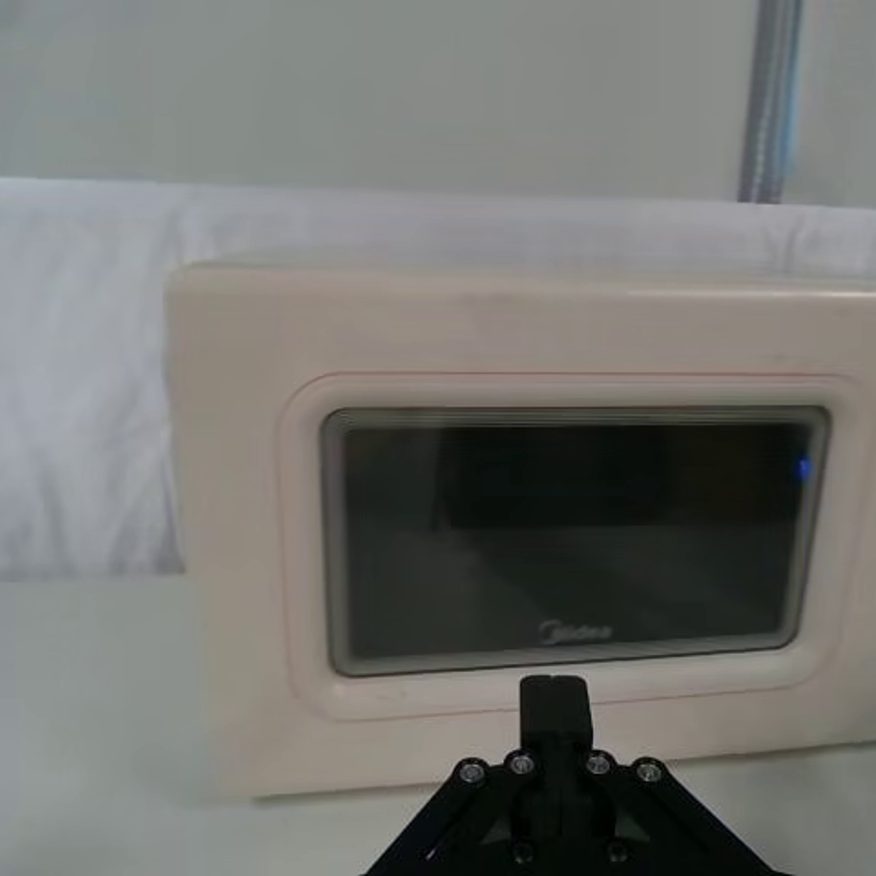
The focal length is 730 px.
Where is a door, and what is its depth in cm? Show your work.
Pixel: (559, 530)
Edge pixels: (325, 543), (811, 538)
Apparent size = √((811 - 325)² + (543 - 538)²) = 486 px
Physical size ≈ 22.7 cm
Distance = focal length · physical size / apparent size = 730 · 22.7 / 486 = 34.1 cm
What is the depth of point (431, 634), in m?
0.328
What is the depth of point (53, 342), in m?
0.587
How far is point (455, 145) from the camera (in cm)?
82.2
